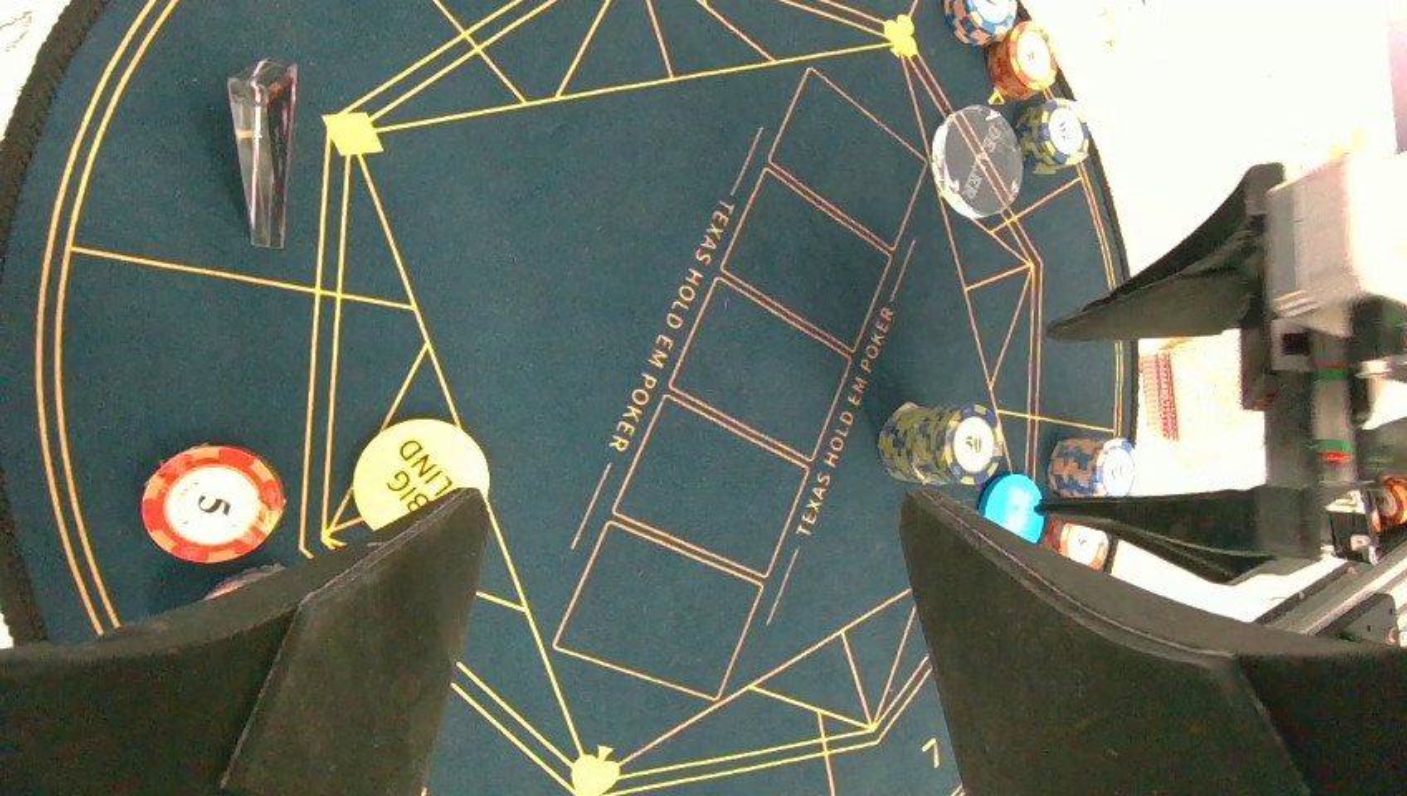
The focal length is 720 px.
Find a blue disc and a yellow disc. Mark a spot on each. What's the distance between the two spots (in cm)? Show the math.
Blue disc: pixel (1009, 504), depth ≈ 42.0 cm
Yellow disc: pixel (422, 460), depth ≈ 28.0 cm
Offset in the image plane ≈ 29.3 cm
Depth offset = 42.0 - 28.0 = 14.0 cm
Total distance = √(offset in the image plane² + depth offset²) = √(29.3² + 14.0²) = 32.5 cm
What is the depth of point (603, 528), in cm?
31.8
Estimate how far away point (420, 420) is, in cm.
28.4
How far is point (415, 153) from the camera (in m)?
0.285
